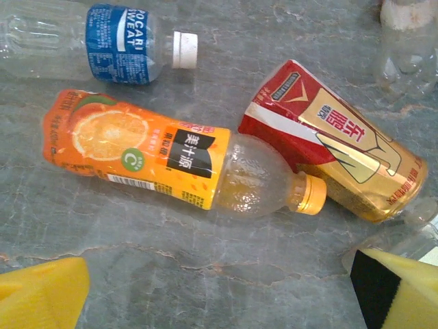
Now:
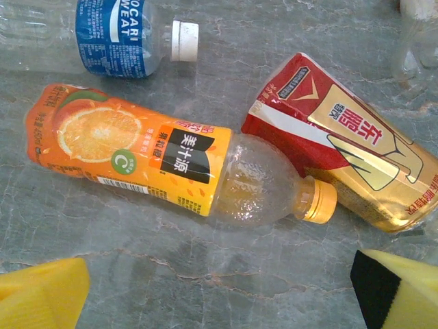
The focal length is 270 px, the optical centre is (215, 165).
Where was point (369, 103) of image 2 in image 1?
[354, 106]
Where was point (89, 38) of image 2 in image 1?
[98, 47]
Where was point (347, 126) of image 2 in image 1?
[333, 125]
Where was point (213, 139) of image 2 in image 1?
[214, 138]
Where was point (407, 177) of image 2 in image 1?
[387, 170]
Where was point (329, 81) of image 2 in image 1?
[317, 85]
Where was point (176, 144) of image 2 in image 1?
[181, 143]
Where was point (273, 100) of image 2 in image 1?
[267, 102]
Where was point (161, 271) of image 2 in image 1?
[166, 263]
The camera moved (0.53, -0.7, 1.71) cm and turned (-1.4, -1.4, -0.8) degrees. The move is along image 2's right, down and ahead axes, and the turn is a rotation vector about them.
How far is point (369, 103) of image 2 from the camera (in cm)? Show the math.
Same point in image 1: (354, 106)
Lens distortion: small
With the camera's turn undone = (354, 106) rotated by (1.4, 1.4, 0.8) degrees = (364, 100)
Shift in x = 364 - 369 = -5 px, too small to triangulate
Estimated depth ≈ 26.4 cm
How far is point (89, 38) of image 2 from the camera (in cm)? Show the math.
Same point in image 1: (98, 47)
Lens distortion: small
With the camera's turn undone = (98, 47) rotated by (1.4, 1.4, 0.8) degrees = (106, 39)
Shift in x = 106 - 89 = 17 px
Pixels from centre = 106 - 215 = -109 px
Depth = (focal length * move right - pixels from centre * move ahead) / shift = (270 * 0.53 - (-109) * 1.71) / 17 = (143.1 - (-186.39)) / 17 = 329.49 / 17 = 19.4 cm
